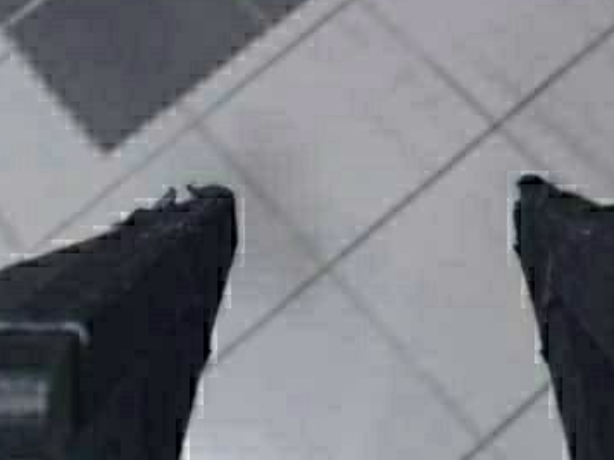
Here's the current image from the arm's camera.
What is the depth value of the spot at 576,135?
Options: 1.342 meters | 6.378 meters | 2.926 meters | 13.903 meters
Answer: 1.342 meters
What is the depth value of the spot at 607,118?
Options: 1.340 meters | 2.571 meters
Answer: 1.340 meters
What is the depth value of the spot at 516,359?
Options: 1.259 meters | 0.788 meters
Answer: 1.259 meters
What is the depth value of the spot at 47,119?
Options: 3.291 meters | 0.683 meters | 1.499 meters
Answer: 1.499 meters
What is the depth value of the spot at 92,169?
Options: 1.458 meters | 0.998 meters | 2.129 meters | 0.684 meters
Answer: 1.458 meters
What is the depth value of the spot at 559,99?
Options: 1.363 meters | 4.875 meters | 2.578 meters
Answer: 1.363 meters
